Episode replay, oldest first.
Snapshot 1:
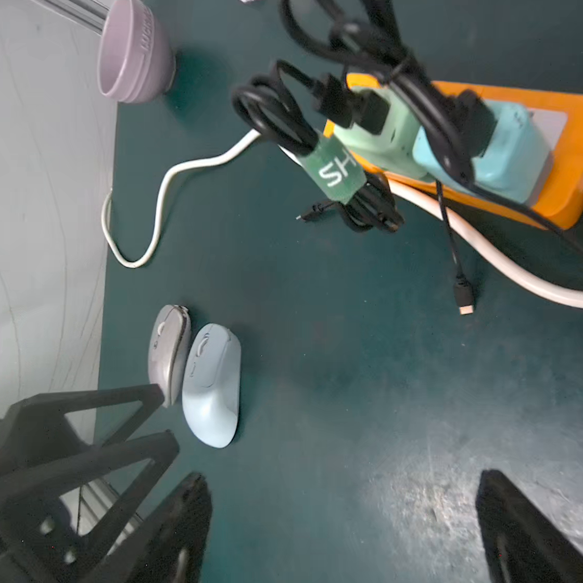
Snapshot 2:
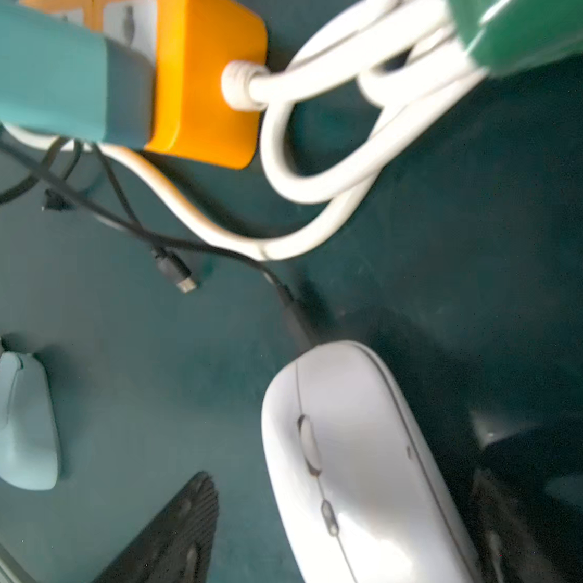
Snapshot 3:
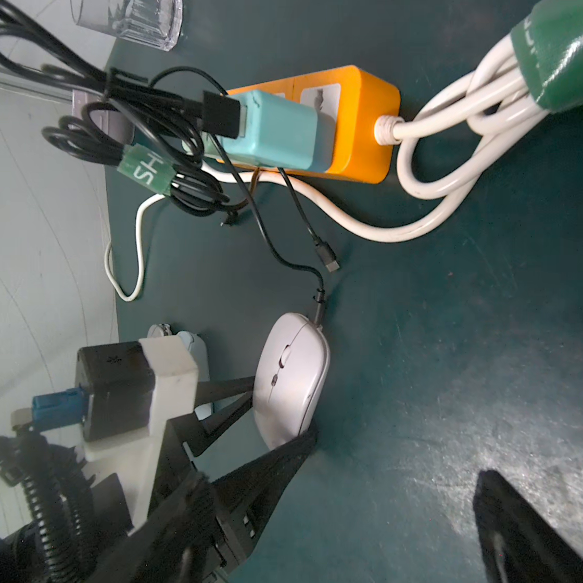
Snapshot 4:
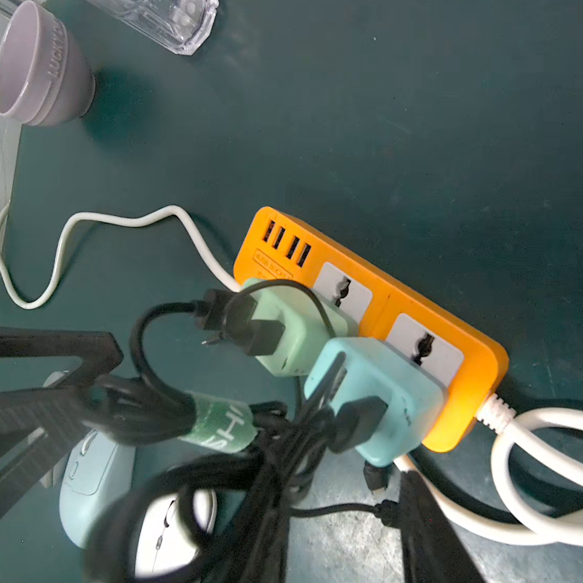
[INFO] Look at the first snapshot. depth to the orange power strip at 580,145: 5.8 inches
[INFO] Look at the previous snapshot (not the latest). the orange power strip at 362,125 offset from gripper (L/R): 0.4 inches right
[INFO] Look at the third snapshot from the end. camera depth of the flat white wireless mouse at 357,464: 3.4 inches
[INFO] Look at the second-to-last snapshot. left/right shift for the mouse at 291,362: 1.3 inches left
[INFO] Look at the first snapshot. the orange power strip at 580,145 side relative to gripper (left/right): right
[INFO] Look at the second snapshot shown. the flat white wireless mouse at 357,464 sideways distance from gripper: 0.2 inches right
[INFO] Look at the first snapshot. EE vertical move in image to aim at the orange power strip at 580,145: up
